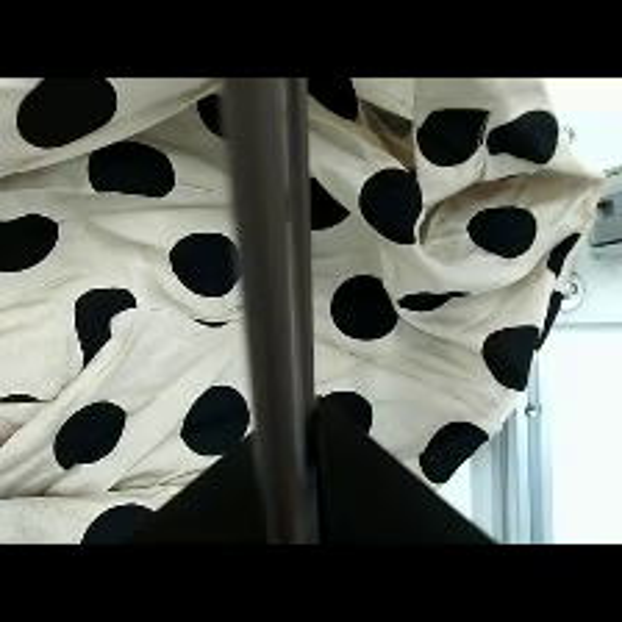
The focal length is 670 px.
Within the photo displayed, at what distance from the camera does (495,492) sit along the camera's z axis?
31.4 cm

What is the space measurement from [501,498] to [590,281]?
116 mm

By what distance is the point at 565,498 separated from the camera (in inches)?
12.77

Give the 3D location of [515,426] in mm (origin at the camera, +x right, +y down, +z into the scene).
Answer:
(107, 50, 318)

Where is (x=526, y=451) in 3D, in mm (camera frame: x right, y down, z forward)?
(113, 62, 319)

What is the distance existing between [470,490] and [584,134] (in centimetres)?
17.3

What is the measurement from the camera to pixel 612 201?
0.331 meters

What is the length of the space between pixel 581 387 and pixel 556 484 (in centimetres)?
4.9

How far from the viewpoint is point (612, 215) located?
0.332 meters

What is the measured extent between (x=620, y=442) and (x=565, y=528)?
5.3 centimetres

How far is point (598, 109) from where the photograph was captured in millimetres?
309

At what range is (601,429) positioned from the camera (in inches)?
13.06

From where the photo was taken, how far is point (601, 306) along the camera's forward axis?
13.02 inches

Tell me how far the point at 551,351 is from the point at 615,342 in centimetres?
3.8

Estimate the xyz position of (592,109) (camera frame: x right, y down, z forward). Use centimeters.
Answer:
(14.0, -9.8, 30.8)

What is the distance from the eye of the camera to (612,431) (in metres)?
0.334

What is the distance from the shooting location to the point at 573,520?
1.068 feet
